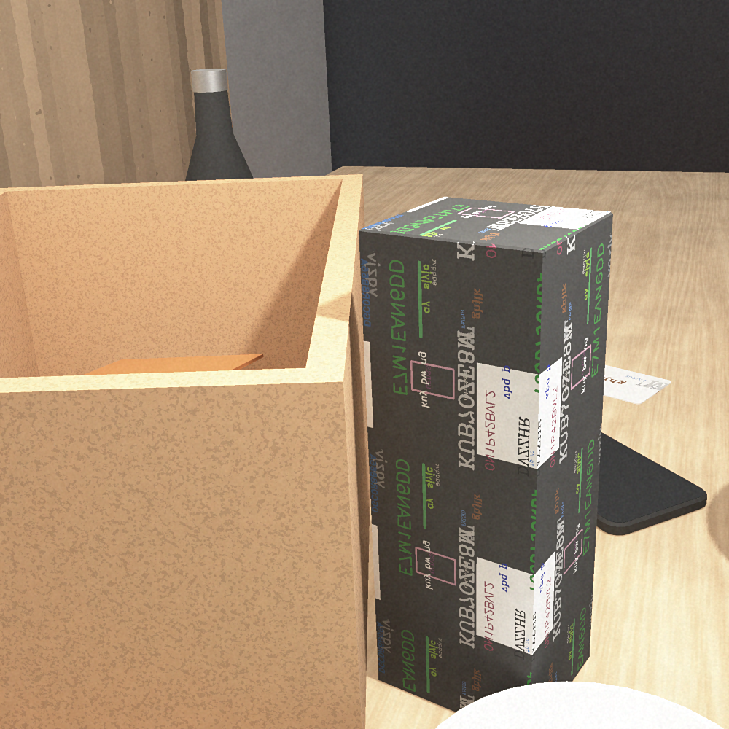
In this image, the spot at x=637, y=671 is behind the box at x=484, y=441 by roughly 7.6 cm.
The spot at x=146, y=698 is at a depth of 37.0 cm.
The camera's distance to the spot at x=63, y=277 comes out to 69.1 cm.
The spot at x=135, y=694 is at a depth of 36.9 cm.
